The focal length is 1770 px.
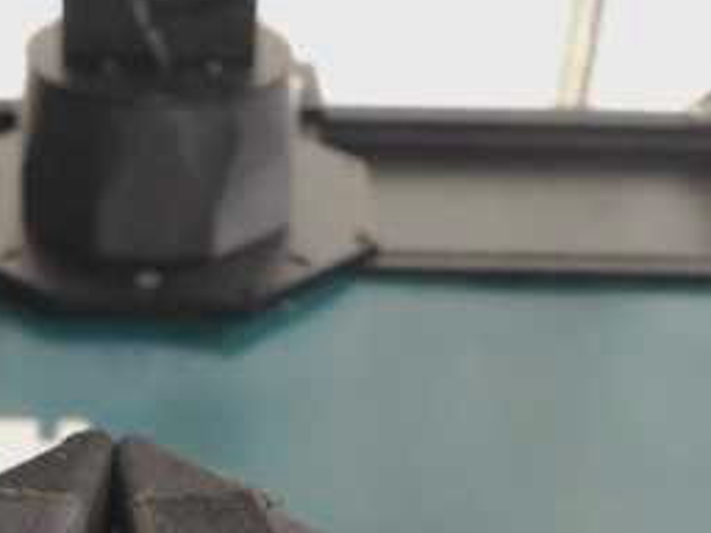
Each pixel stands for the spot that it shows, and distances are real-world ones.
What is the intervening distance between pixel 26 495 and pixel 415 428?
574 mm

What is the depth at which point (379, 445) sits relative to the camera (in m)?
0.69

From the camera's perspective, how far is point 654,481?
2.253ft

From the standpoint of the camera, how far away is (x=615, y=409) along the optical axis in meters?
0.73

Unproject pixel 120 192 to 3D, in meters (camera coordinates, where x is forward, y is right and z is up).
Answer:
(0.751, -0.100, 0.032)

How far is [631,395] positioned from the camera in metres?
0.74

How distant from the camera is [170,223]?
75.9 cm

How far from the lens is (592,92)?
131.1 cm

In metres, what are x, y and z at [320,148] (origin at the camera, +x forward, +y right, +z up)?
(0.910, -0.018, 0.060)

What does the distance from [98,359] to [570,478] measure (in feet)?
0.66

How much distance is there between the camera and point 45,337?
0.75m

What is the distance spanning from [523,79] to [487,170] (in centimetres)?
37.3

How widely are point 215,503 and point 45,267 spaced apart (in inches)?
25.61

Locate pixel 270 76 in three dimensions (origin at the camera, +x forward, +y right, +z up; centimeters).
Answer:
(76.6, -3.6, 8.2)

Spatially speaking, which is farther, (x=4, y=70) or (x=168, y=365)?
(x=4, y=70)

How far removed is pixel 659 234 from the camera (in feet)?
2.94

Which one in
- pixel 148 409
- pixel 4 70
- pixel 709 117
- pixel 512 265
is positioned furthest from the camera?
pixel 4 70

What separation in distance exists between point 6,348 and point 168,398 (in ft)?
0.26

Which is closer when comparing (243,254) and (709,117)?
(243,254)

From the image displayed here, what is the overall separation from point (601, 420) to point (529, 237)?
0.18 m

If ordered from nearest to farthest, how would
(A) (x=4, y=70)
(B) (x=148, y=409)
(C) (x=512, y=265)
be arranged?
(B) (x=148, y=409) → (C) (x=512, y=265) → (A) (x=4, y=70)

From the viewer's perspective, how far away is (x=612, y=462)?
0.70 metres

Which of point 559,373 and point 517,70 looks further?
point 517,70
